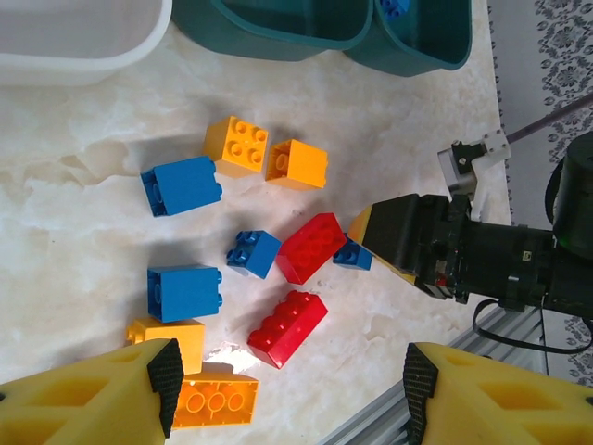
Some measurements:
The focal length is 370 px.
Q: From the camera's view, compared with the white tub at pixel 56,42, is the orange-yellow brick at pixel 235,143 right or left?
A: Right.
Q: Which lateral side of the blue brick at pixel 182,185, as seen in the photo, are the fingertips on?
A: Right.
Q: Considering only vertical motion in the image, which direction moves the gripper toward the orange-yellow brick at pixel 235,143?
A: Up.
Q: To land on the red lego at pixel 287,328, should the white tub at pixel 56,42 move up or down on screen?
A: Down.
